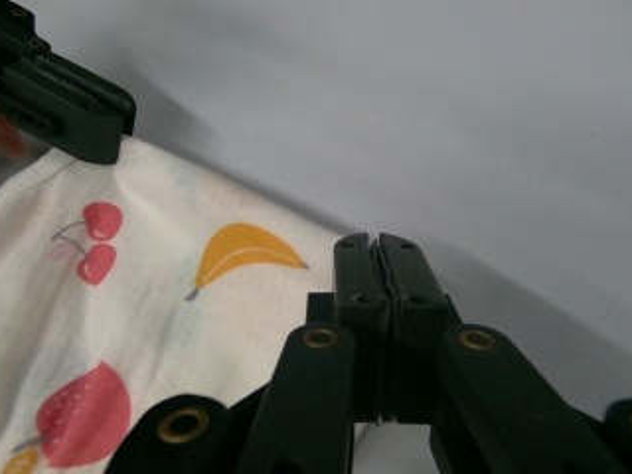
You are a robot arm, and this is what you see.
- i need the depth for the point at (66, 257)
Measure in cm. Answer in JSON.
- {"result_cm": 16.7}
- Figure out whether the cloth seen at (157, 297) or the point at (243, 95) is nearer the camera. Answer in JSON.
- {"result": "cloth seen at (157, 297)"}
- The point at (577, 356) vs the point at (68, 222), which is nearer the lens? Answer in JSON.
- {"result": "point at (577, 356)"}
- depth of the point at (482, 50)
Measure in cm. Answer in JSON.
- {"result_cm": 15.3}
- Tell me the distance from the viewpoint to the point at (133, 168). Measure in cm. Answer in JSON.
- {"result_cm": 16.9}
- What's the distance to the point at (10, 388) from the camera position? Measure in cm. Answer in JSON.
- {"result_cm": 14.8}
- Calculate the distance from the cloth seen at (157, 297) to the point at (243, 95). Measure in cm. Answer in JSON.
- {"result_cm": 9.5}
